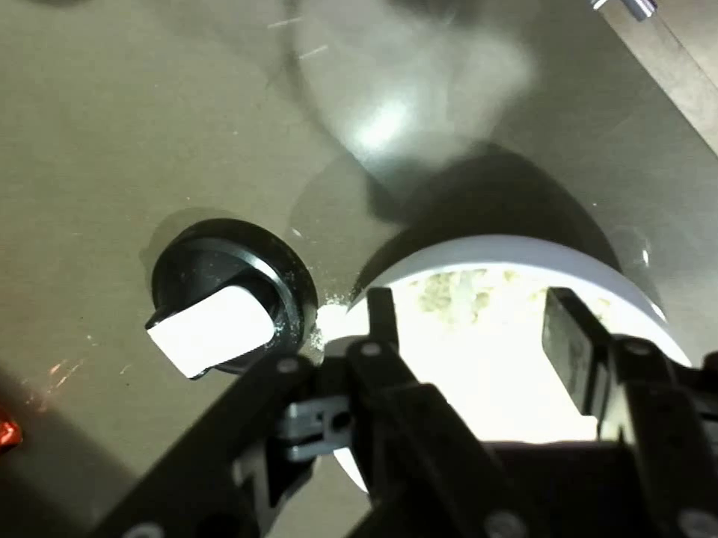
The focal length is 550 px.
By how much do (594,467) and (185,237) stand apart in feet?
0.831

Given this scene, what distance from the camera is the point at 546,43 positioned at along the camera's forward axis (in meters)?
0.221

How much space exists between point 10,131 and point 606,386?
335 mm

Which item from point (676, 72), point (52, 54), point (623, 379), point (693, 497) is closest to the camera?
point (693, 497)

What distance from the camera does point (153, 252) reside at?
1.085 ft

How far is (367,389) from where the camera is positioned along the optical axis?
0.108 metres

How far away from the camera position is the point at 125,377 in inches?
15.40

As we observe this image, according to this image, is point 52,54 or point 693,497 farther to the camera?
point 52,54

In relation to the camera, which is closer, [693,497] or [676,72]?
[693,497]

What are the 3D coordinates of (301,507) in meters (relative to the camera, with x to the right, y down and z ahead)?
(-0.043, 0.179, 0.411)

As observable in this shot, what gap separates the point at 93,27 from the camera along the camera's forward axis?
0.272 meters

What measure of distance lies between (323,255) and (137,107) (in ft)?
0.402

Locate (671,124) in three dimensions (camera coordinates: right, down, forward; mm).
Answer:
(128, -60, 222)

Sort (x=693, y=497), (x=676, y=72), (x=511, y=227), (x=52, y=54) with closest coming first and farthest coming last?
(x=693, y=497) → (x=511, y=227) → (x=52, y=54) → (x=676, y=72)

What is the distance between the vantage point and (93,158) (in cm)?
30.9

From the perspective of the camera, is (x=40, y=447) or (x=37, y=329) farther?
(x=40, y=447)

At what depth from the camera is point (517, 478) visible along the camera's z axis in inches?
3.43

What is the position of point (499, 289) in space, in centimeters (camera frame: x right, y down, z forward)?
(5.4, 0.8, 20.8)

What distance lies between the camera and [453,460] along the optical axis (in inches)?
3.22

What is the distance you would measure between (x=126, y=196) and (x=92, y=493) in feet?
0.974

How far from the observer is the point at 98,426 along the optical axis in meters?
0.427

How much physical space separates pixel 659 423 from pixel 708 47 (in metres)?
1.112

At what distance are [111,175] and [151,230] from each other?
0.121 feet
